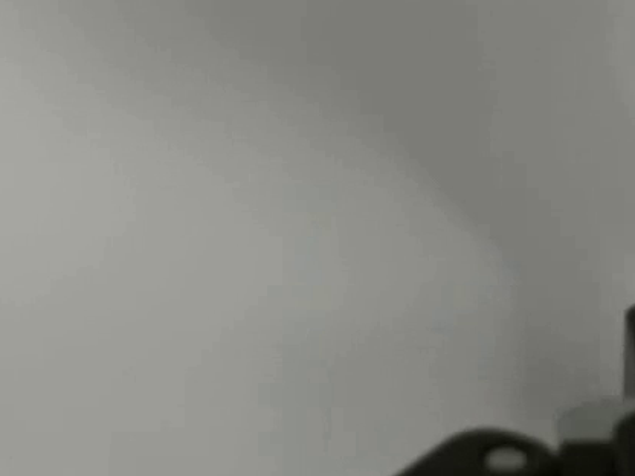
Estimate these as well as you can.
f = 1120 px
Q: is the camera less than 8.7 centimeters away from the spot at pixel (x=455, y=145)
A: No.
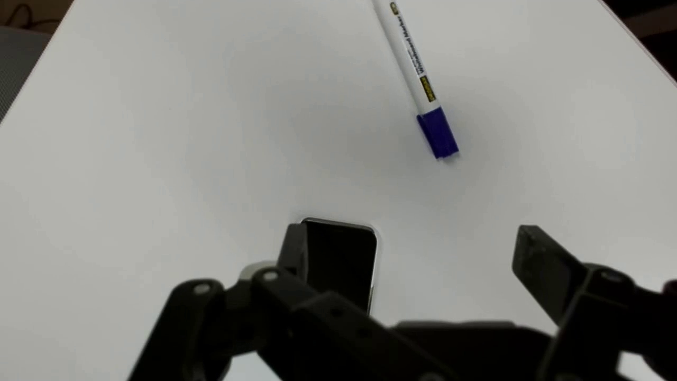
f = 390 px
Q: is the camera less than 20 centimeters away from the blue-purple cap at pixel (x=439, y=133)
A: No.
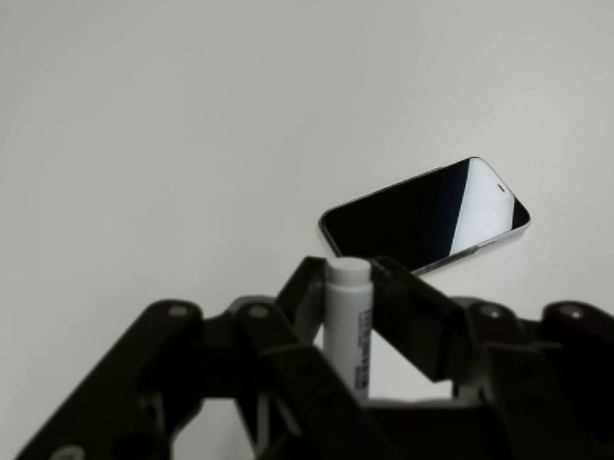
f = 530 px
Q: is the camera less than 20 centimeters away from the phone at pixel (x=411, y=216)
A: No.
